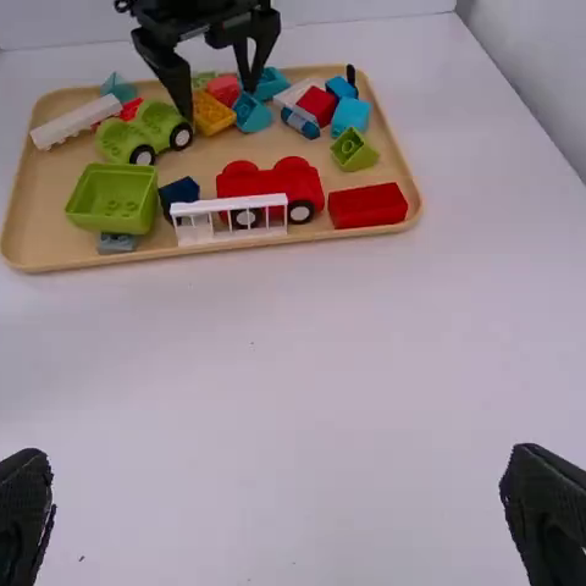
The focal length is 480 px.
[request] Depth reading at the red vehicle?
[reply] 429 mm.
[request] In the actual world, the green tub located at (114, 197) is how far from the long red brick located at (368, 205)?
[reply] It comes to 224 mm.
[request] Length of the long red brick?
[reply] around 69 mm
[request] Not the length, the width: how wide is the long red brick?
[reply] Close to 36 mm.
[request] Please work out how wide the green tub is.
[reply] About 74 mm.
